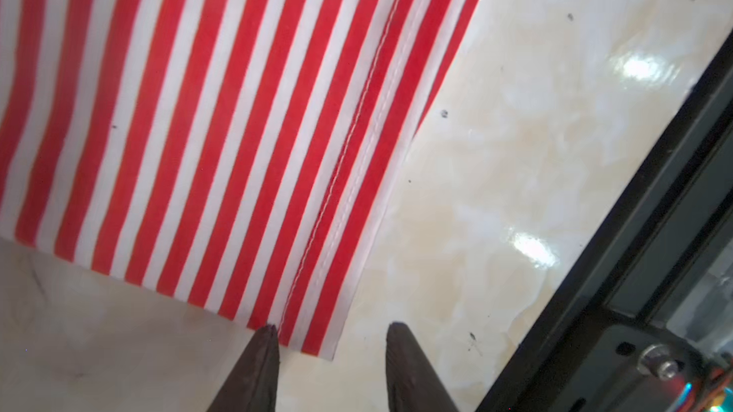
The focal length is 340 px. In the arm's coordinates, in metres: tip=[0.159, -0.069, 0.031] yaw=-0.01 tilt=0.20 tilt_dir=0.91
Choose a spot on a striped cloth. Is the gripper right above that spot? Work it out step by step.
Striped cloth: pixel (148, 57)
Going straight down, the gripper lands at: (314, 293)
Error right in the picture ≈ -0.045 m
Error up in the picture ≈ 0.074 m
Picture right, in the arm's axes = (cos(yaw), sin(yaw)) = (cos(-0.01), sin(-0.01)) = (1.000, -0.010)
Picture up, in the arm's axes = (-sin(yaw), cos(yaw)) = (0.010, 1.000)
Move = error right * picture right + error up * picture up = -0.045 * (1.000, -0.010) + 0.074 * (0.010, 1.000) = (-0.044, 0.074) m
Goal = tip + move = (0.159, -0.069) + (-0.044, 0.074) = (0.115, 0.005) m
Length of the move = sqrt((-0.044)^2 + 0.074^2) = 0.086 m
Lined up (within 0.02 m)? 0.086 >= 0.02, so no
